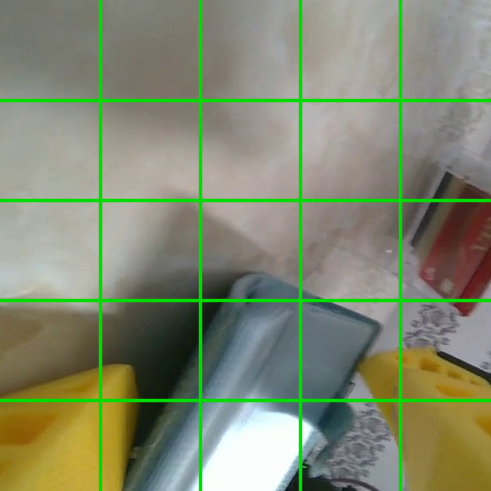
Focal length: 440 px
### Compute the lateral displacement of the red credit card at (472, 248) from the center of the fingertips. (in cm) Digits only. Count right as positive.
15.6

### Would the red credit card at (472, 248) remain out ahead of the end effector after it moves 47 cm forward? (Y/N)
N

